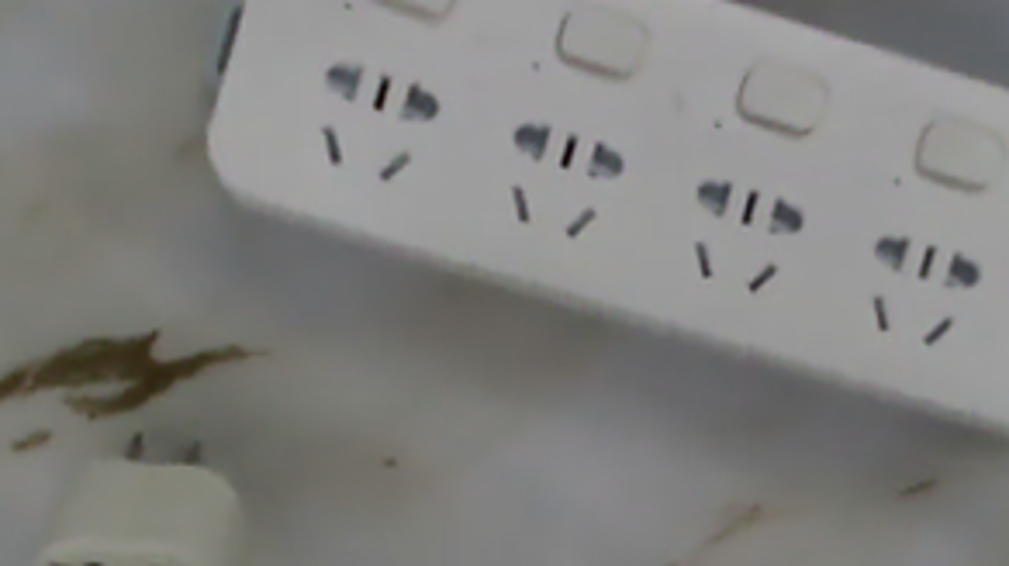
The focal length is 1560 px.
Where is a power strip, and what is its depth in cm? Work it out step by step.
Position in the image: (506, 108)
Edge pixels: (636, 317), (734, 4)
Apparent size = √((734 - 636)² + (317 - 4)²) = 328 px
Real size ≈ 7.2 cm
Distance from the camera = focal length × real size / apparent size = 1560 × 7.2 / 328 = 34.2 cm
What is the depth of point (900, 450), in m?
0.378
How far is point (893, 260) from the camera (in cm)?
34.8
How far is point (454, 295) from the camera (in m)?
0.366
